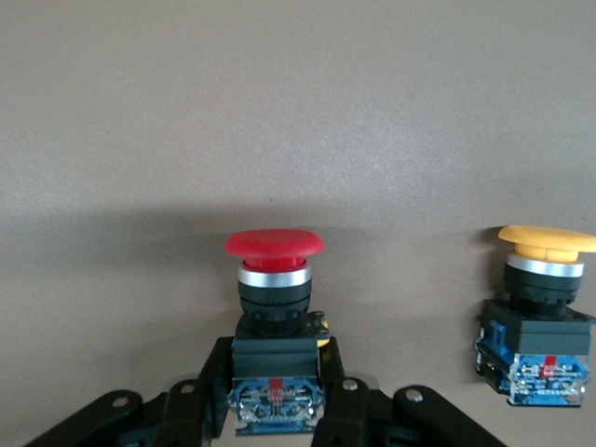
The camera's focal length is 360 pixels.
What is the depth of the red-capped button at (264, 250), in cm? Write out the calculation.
True size ≈ 3.7 cm
Edge pixels: (225, 250), (321, 250)
Size in pixels = 321 − 225 = 96 px
Depth = focal length × true size ÷ size in pixels = 360 × 3.7 ÷ 96 = 13.9 cm
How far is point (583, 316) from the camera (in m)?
0.157
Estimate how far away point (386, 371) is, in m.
0.179
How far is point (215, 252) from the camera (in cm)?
17.0
